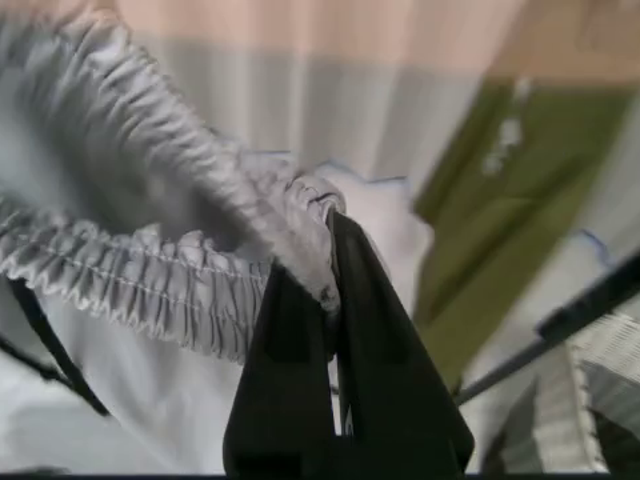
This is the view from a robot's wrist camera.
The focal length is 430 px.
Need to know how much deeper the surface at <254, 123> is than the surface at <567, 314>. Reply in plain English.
By about 73.8 cm.

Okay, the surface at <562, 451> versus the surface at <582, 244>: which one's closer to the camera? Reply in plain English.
The surface at <562, 451>, by the look of it.

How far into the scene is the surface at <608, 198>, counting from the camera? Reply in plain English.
Approximately 127.1 cm.

